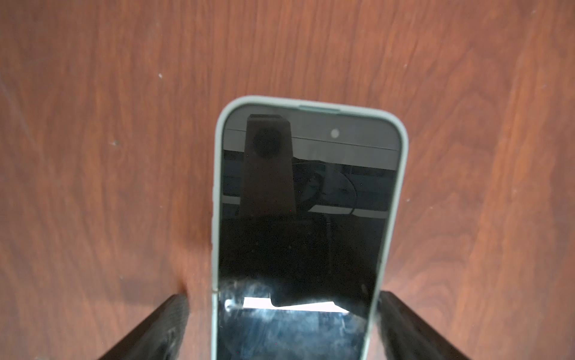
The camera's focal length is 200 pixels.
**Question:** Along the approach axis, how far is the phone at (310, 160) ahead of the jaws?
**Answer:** approximately 0.018 metres

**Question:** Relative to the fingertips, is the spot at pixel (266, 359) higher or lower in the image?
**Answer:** lower

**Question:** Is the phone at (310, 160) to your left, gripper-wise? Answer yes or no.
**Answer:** no

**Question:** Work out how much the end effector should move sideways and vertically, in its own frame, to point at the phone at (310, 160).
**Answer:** right: 0.011 metres; up: 0.058 metres

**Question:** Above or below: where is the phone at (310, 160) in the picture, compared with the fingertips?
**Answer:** above

